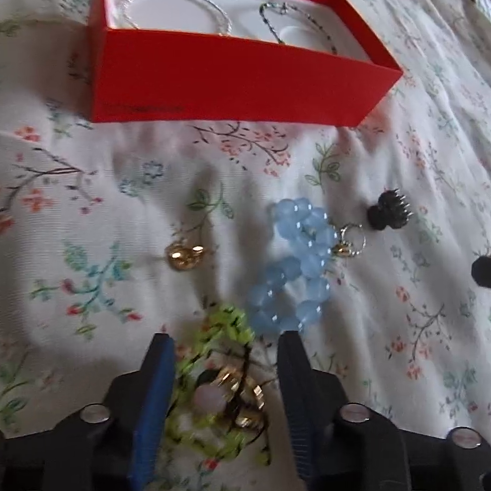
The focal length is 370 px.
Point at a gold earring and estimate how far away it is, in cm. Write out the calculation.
Position in the image: (186, 255)
Edge pixels: (165, 253), (201, 260)
Size in the image = sqrt((201 - 165)^2 + (260 - 253)^2) = 37 px
Physical size ≈ 1.6 cm
Distance from the camera = focal length * physical size / size in the image = 370 * 1.6 / 37 = 16.0 cm
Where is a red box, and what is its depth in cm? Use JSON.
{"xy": [230, 75], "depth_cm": 16.9}
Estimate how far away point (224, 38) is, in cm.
14.6
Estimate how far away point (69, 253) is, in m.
0.137
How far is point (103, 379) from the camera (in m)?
0.123
